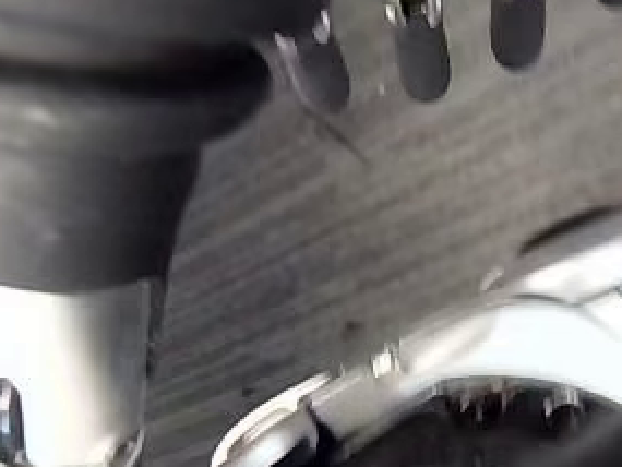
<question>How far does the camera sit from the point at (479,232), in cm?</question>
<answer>about 61.4 cm</answer>
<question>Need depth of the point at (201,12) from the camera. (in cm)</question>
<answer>about 7.2 cm</answer>
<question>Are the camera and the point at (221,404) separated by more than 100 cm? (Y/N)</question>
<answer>N</answer>
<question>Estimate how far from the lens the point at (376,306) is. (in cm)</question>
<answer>about 65.8 cm</answer>
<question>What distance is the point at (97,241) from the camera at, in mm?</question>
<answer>about 80 mm</answer>
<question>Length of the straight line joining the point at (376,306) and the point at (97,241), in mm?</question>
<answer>about 590 mm</answer>
